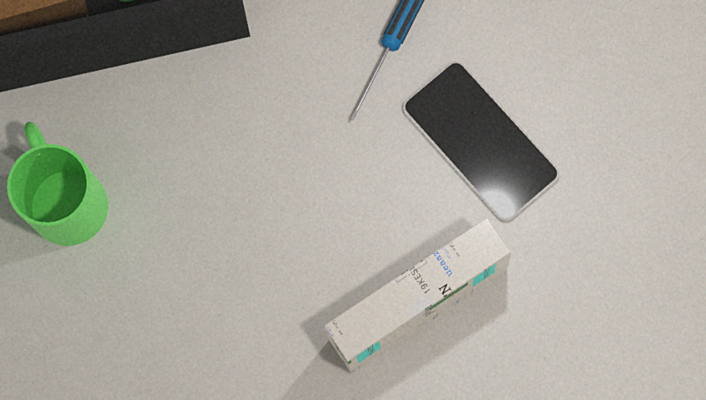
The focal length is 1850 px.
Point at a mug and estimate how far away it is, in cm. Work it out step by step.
Pixel: (57, 192)
Opposite edges: (23, 219), (80, 158)
Apparent size = sqrt((80 - 23)**2 + (219 - 158)**2) = 83 px
True size ~ 7.8 cm
Depth = focal length * true size / apparent size = 1850 * 7.8 / 83 = 173.9 cm
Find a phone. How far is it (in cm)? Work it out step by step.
Pixel: (480, 141)
Opposite edges: (428, 82), (533, 200)
Apparent size = sqrt((533 - 428)**2 + (200 - 82)**2) = 158 px
True size ~ 15.2 cm
Depth = focal length * true size / apparent size = 1850 * 15.2 / 158 = 178.0 cm
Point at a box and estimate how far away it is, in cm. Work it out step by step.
Pixel: (419, 295)
Opposite edges: (336, 350), (502, 239)
Apparent size = sqrt((502 - 336)**2 + (350 - 239)**2) = 200 px
True size ~ 17.7 cm
Depth = focal length * true size / apparent size = 1850 * 17.7 / 200 = 163.7 cm
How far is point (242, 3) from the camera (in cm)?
176.9
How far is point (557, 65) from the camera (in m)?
1.769
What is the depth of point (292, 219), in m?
1.748
